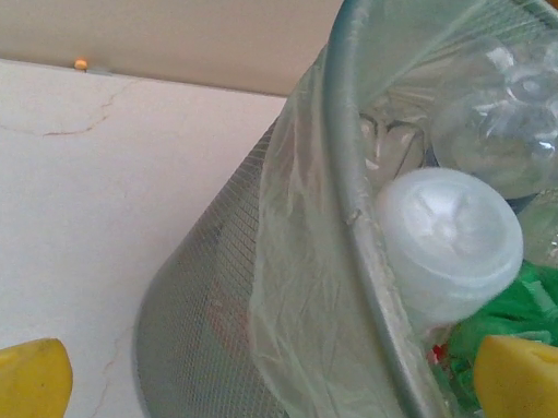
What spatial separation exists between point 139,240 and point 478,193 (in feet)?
0.866

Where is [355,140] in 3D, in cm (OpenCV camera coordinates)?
(1.7, -1.5, 9.7)

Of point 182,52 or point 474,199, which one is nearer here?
point 474,199

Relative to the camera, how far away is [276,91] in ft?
1.709

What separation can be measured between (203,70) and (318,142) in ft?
1.278

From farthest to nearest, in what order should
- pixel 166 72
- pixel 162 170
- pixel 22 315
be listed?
pixel 166 72, pixel 162 170, pixel 22 315

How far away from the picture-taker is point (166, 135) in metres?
0.402

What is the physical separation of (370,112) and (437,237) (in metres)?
0.077

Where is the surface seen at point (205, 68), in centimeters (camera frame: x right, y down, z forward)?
(-7.9, -15.1, 45.4)

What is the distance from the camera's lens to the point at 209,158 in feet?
1.367

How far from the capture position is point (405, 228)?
16.6cm

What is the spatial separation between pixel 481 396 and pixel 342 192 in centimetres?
5.4

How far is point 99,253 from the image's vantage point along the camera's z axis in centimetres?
32.8

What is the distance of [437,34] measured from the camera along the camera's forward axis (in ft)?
0.670

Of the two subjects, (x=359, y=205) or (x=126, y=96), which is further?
(x=126, y=96)

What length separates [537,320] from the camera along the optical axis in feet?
0.548

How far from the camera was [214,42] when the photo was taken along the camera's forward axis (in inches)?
16.56

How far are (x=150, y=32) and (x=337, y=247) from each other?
36.6 centimetres

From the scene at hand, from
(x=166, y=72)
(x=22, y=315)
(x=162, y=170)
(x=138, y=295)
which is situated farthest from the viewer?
(x=166, y=72)

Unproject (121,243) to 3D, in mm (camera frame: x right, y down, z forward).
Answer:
(-126, 28, 340)

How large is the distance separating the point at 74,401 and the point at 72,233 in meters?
0.119

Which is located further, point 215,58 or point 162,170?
point 215,58

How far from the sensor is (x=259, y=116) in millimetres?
475
